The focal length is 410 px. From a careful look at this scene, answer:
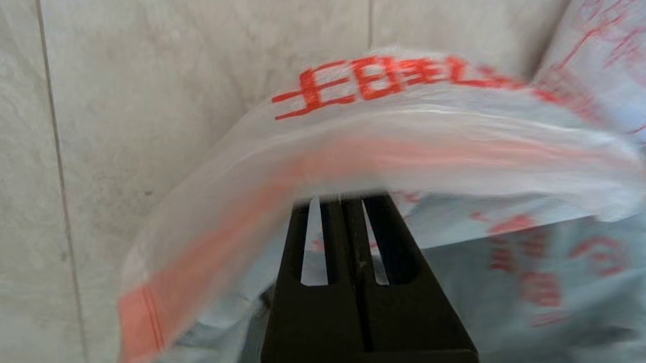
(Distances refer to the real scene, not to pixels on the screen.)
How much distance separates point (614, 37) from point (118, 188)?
484mm

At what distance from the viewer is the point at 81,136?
362 millimetres

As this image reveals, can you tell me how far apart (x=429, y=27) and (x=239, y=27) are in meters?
0.196

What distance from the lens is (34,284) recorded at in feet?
1.241

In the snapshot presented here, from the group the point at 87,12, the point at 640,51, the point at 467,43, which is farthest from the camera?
the point at 467,43

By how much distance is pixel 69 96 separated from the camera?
13.87 inches

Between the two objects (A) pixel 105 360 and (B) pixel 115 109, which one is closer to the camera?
(B) pixel 115 109

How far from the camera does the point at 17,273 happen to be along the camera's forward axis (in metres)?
0.372

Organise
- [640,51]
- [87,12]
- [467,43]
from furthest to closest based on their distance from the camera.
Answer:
1. [467,43]
2. [640,51]
3. [87,12]

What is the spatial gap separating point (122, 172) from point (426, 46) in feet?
1.087

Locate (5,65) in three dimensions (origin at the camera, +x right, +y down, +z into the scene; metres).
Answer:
(-0.271, -0.099, 0.333)

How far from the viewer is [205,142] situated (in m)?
0.393

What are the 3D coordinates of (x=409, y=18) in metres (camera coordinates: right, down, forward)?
(0.087, -0.166, 0.421)

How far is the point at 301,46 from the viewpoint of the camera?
1.307ft

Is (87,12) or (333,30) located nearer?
(87,12)

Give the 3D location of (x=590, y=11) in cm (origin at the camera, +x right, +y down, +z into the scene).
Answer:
(25.9, -16.5, 41.0)

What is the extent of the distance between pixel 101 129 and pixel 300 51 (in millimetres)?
201

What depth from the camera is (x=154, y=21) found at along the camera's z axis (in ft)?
1.178

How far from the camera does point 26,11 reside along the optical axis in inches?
12.99

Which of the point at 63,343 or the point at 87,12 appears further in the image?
the point at 63,343

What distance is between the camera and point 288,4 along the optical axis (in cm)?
38.6

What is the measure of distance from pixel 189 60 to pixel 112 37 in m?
0.068

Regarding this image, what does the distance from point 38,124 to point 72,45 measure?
0.077 metres
